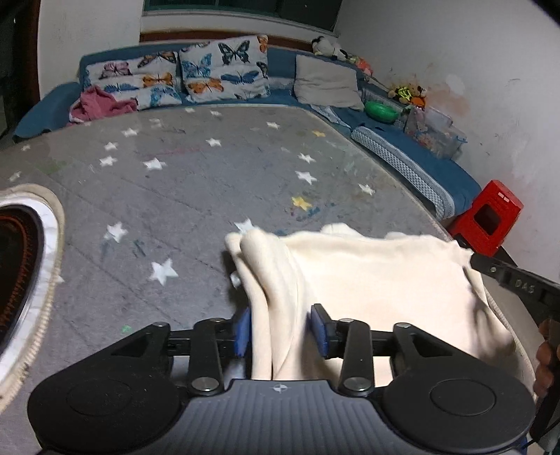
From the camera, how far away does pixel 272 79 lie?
164.6 cm

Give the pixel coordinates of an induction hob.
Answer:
(18, 265)

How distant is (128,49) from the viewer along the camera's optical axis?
1051mm

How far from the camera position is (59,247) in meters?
0.174

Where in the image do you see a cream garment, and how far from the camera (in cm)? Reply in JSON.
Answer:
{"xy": [378, 277], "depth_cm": 20.6}

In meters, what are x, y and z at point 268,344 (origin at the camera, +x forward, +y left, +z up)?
(0.134, 0.007, -0.054)

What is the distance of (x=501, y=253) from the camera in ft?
4.617

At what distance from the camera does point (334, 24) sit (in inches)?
82.92

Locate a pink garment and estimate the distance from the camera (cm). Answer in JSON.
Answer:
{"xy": [102, 105], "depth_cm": 92.3}

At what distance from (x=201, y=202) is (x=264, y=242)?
0.117m

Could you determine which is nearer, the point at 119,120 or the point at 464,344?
the point at 464,344

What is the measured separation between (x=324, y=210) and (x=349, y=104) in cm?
189.9

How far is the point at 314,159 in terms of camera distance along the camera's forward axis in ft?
1.188

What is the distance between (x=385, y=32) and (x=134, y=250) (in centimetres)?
269.2

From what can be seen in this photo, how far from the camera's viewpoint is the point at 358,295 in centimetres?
18.7

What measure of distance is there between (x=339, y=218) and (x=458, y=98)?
1.978 metres

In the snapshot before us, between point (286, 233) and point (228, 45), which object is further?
point (228, 45)

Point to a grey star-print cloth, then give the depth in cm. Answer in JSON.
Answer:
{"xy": [196, 181], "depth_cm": 27.2}

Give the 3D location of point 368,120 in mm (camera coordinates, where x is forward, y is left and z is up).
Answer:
(1633, -615, 883)

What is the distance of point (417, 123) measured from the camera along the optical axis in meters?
1.546
